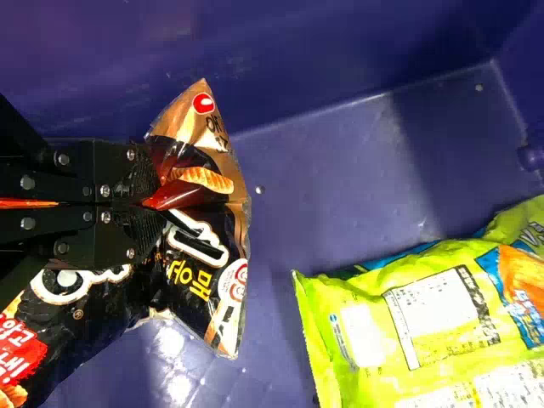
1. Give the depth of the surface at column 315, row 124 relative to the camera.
Maybe 26.3 centimeters.
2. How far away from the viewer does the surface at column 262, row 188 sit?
Looks like 26.0 centimeters.
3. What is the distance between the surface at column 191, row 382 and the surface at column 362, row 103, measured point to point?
Approximately 24.8 centimeters.
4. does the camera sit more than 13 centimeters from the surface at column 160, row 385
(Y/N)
Y
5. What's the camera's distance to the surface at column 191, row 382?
Its depth is about 24.5 centimeters.
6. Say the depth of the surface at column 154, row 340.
Depth: 25.0 centimeters.
